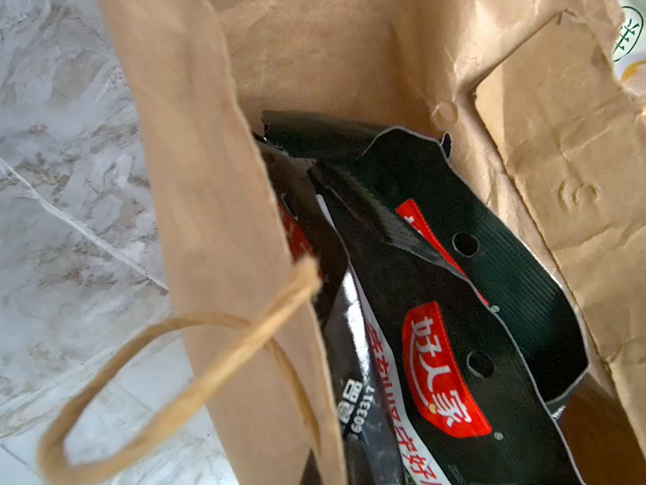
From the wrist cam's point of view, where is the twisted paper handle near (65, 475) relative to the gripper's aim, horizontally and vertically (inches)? 8.0 in to the left, 6.2 in down
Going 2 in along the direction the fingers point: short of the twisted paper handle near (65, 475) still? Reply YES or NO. YES
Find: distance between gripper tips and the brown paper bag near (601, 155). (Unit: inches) ~6.1 in
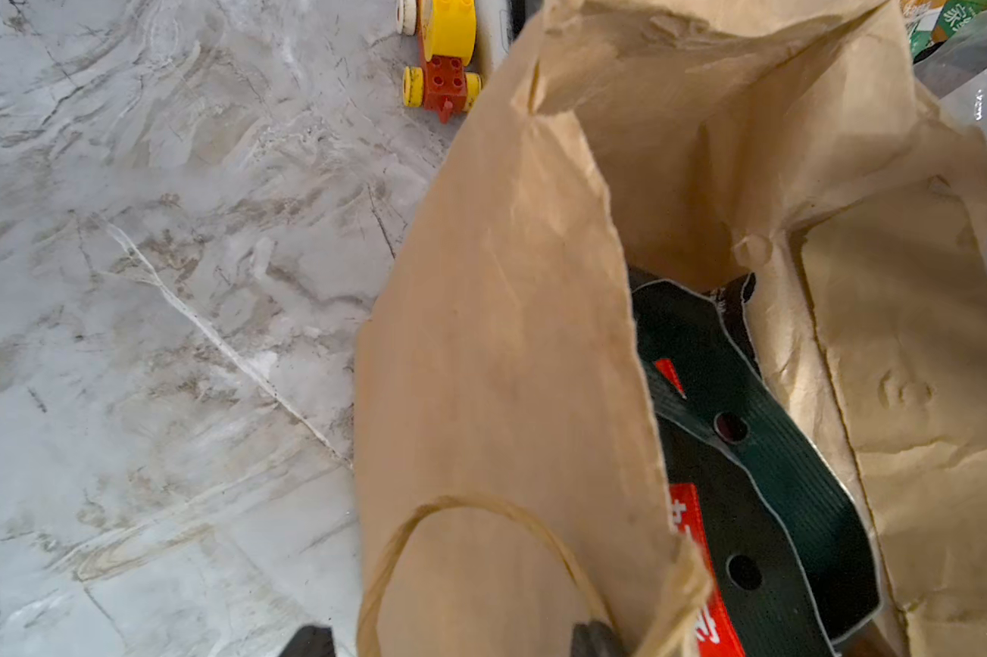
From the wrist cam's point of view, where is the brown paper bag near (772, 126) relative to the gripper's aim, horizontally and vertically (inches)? 3.7 in to the right, 3.1 in up
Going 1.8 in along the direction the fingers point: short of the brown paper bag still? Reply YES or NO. YES
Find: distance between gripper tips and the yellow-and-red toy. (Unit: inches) ~15.2 in
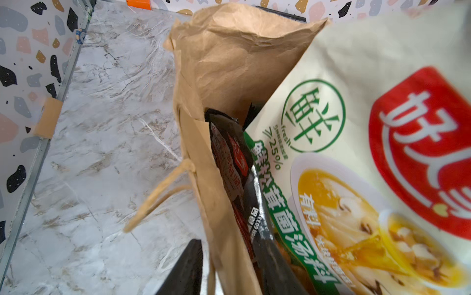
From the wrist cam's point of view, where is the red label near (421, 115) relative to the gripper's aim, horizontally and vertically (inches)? 2.9 in to the right, 2.8 in up
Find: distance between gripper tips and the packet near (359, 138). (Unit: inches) ~3.4 in
